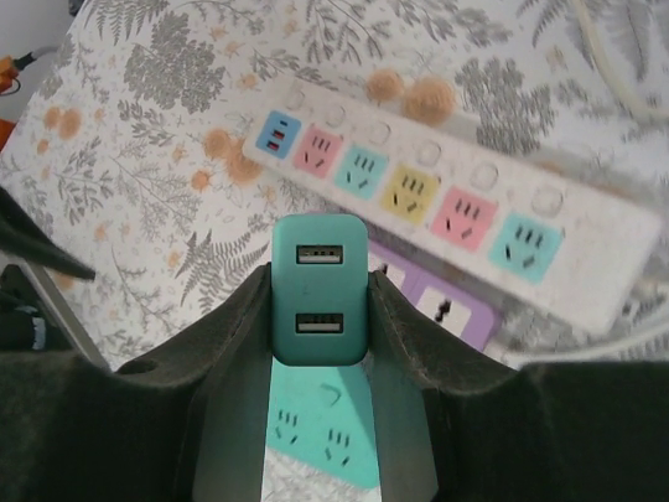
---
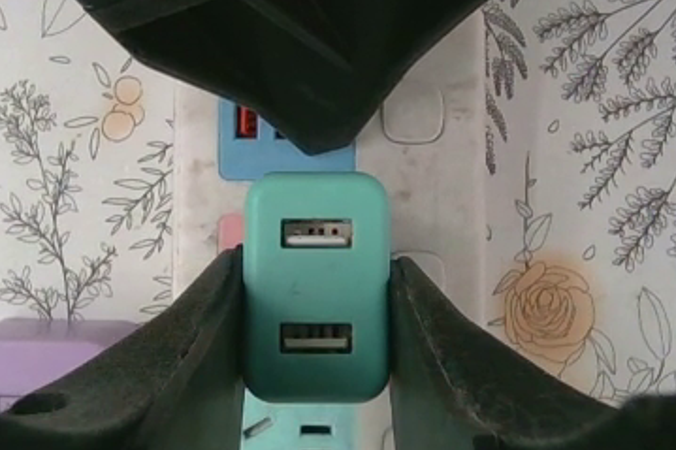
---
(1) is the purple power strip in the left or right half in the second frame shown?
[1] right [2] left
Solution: [2]
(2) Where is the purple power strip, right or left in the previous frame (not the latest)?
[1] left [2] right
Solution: [2]
